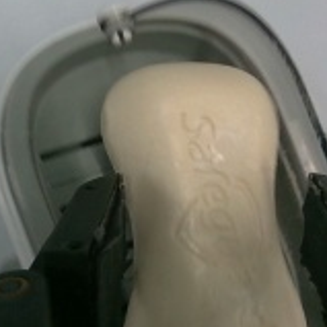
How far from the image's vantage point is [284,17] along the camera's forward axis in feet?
0.605

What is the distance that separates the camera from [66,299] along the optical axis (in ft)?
0.239

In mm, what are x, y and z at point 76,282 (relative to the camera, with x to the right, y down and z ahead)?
(-14, 19, 72)

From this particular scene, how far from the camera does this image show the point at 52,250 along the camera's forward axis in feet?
0.238

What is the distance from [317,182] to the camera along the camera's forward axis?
9.5 centimetres

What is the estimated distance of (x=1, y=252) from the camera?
6.23 inches

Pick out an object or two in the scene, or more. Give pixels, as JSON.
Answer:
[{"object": "white soap dish", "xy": [13, 144]}]

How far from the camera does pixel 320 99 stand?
0.182 meters

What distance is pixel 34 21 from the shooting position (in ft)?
0.560

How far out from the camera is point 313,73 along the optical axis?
183 mm
